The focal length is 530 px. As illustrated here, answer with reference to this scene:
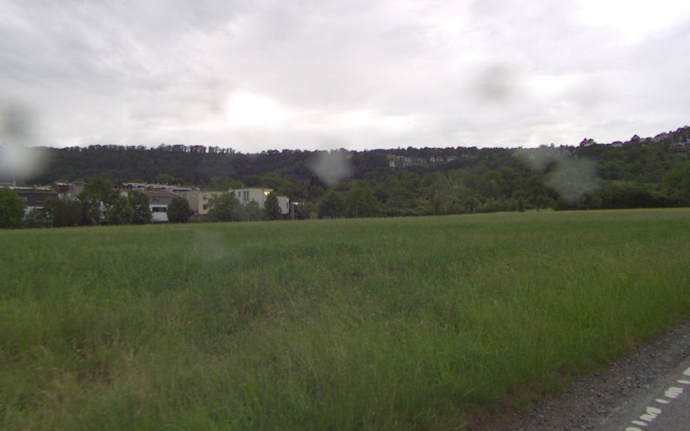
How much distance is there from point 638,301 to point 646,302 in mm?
125

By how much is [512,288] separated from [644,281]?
8.22 ft

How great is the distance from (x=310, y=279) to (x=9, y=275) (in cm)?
422

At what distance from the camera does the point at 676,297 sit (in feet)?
27.0

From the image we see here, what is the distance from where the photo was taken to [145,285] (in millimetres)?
7000

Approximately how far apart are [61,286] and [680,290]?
28.7ft

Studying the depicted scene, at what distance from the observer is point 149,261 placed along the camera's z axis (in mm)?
8690

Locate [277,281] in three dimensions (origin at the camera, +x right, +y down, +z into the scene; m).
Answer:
(-0.96, 0.88, 7.38)

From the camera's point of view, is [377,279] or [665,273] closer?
[377,279]

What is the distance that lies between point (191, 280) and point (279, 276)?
1321 mm

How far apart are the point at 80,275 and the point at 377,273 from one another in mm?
4530

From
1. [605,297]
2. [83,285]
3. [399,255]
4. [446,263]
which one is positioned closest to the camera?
[83,285]

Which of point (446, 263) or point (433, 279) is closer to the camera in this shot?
point (433, 279)

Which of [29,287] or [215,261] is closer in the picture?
[29,287]

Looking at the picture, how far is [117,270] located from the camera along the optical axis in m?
7.52

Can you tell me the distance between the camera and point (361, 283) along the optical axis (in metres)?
7.84

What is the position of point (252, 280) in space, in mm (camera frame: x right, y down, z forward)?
(-1268, 853, 7126)

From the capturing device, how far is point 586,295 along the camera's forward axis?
736 cm

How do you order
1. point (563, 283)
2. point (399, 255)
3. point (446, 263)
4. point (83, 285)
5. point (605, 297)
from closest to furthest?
1. point (83, 285)
2. point (605, 297)
3. point (563, 283)
4. point (446, 263)
5. point (399, 255)

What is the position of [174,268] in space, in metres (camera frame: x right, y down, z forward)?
(-2.68, 0.81, 8.11)

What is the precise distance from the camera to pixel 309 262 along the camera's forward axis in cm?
921

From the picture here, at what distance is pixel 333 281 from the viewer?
311 inches

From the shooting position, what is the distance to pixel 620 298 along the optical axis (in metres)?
7.59
